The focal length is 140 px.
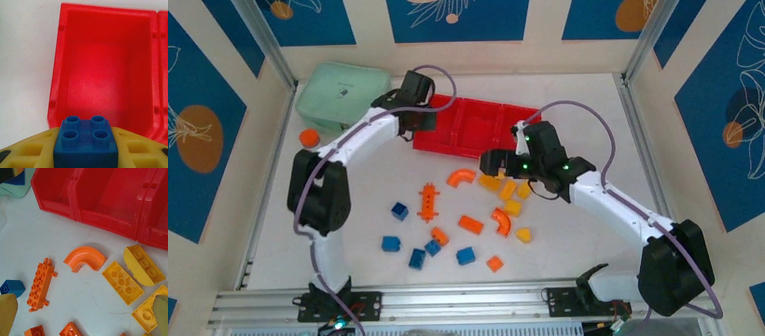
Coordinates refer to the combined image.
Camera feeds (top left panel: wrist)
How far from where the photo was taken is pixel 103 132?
0.076 metres

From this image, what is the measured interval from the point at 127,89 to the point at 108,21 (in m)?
0.109

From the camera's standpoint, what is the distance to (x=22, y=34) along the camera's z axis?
24.1 cm

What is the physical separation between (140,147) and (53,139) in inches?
1.81

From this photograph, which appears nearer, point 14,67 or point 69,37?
point 69,37

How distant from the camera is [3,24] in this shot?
0.244m

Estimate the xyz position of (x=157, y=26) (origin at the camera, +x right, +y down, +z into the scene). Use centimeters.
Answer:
(8.9, -7.0, 16.5)

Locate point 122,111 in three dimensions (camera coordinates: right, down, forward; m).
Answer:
(0.061, 0.043, 0.220)

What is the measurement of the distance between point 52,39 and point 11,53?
73 millimetres

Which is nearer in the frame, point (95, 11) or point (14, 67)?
point (95, 11)

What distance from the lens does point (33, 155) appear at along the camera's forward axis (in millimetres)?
71

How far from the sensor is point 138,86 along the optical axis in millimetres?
187

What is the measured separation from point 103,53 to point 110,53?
12mm

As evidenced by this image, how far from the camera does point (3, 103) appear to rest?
22.0 centimetres

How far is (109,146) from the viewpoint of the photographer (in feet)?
0.231

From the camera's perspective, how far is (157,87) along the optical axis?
0.499 ft

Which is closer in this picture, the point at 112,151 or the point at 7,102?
the point at 112,151
